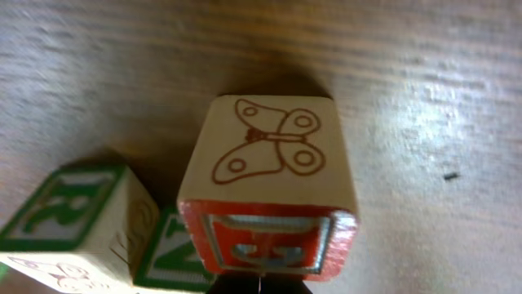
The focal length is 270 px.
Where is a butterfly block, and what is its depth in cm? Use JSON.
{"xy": [267, 205], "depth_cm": 4.4}
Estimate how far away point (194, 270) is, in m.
0.080
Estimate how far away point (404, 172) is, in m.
0.077
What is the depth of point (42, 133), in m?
0.079
